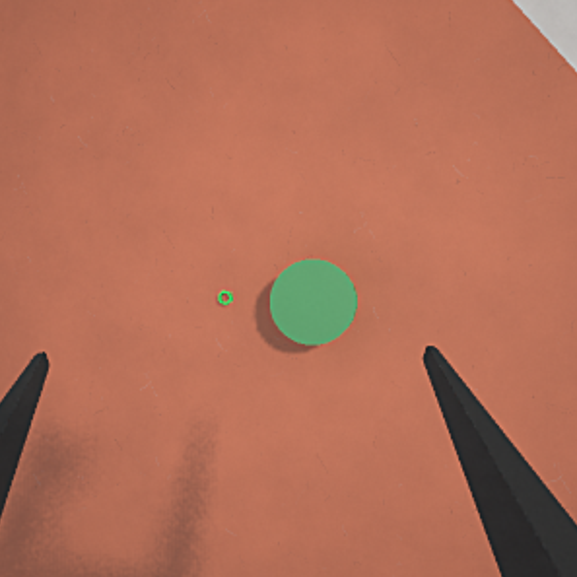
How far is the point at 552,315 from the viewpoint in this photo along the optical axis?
1.076 ft

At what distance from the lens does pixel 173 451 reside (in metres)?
0.365

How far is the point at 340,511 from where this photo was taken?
344mm

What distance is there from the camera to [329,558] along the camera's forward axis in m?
0.345

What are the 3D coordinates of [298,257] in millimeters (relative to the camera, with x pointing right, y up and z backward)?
(3, 21, -354)

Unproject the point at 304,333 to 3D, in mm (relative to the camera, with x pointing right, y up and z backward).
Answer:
(7, -31, -322)

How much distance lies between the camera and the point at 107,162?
1.247 ft

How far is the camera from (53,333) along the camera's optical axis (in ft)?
1.261

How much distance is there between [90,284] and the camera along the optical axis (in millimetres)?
380

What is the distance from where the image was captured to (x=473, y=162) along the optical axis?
1.109ft
